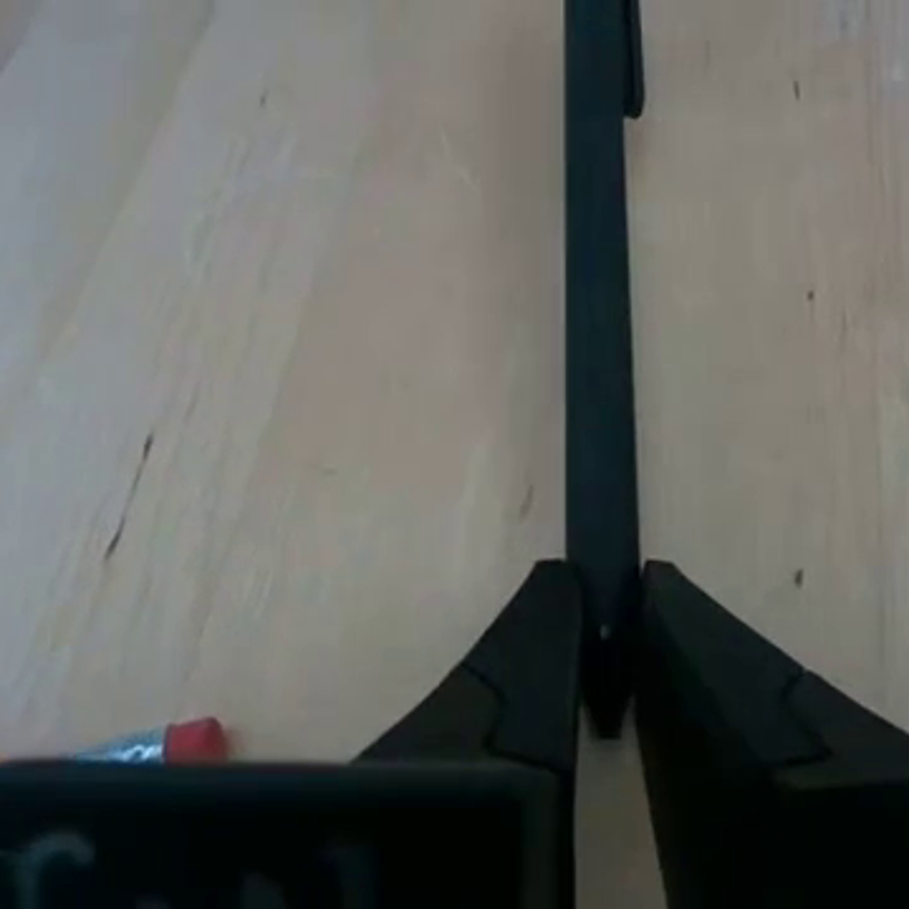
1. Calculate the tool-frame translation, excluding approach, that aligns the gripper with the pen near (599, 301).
right: 0.4 cm, then up: 3.5 cm
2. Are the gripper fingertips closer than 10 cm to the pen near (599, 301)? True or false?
true
